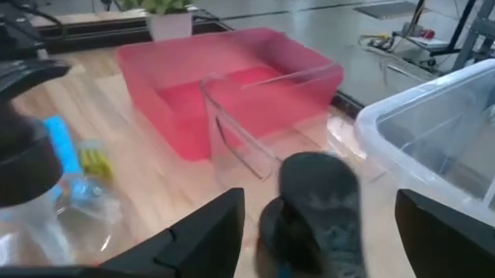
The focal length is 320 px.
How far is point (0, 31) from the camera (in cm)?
44.7
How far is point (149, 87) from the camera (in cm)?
34.6
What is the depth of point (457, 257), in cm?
7.3
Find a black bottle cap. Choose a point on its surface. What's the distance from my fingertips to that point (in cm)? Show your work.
Where the fingertips would meet: pixel (319, 202), depth ≈ 10.9 cm
Black bottle cap: pixel (18, 164), depth ≈ 10.8 cm
Ahead = object depth - fingertip depth = 10.8 - 10.9 = -0.1 cm
Right of the fingertips ≈ -10.3 cm
Down from the fingertips ≈ -1.3 cm
Straight-line distance = sqrt(ahead^2 + right^2 + down^2) = sqrt((-0.1)^2 + (-10.3)^2 + (-1.3)^2) = 10.4 cm
